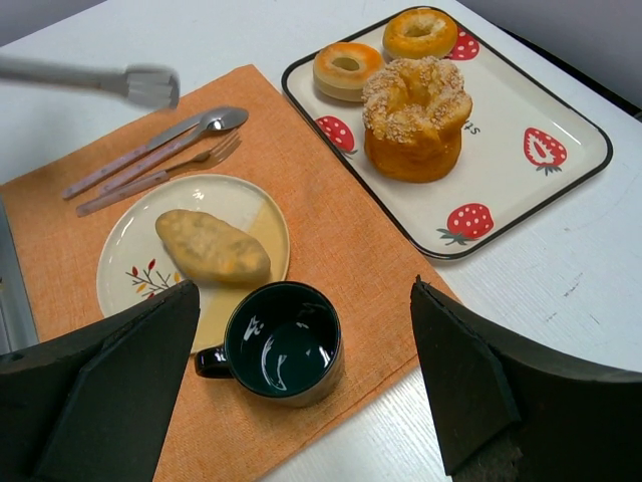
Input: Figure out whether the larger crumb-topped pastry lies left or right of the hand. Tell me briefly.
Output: Right for the larger crumb-topped pastry.
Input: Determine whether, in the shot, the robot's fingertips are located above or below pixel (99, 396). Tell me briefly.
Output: The robot's fingertips appear above pixel (99, 396) in the shot.
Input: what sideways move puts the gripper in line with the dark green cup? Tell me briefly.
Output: About 3 centimetres left.
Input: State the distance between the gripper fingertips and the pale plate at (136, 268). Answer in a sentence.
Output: I'd put it at 33 centimetres.
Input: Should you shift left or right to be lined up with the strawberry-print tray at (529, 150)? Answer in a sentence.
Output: That's right.
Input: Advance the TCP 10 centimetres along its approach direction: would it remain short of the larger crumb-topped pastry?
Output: yes
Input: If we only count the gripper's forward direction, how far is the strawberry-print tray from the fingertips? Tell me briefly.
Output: Approx. 29 centimetres.
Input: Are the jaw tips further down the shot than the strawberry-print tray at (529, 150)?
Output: Yes.
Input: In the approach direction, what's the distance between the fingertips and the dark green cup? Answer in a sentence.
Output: The dark green cup is 7 centimetres ahead.
